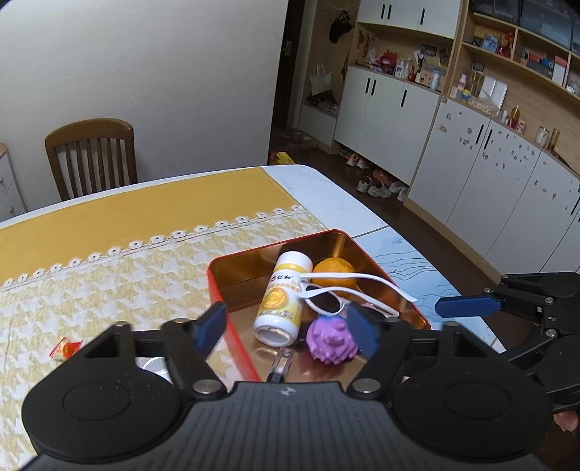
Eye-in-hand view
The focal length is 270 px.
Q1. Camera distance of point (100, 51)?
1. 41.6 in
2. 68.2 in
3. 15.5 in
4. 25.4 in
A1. 4

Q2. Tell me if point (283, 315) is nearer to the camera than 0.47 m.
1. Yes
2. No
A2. 1

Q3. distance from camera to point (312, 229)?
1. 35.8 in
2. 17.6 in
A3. 2

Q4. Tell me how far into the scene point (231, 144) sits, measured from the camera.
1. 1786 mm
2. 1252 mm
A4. 2

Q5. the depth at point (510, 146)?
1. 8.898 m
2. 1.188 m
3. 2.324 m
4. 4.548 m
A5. 2

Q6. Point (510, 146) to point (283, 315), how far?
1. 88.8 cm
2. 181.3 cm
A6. 2

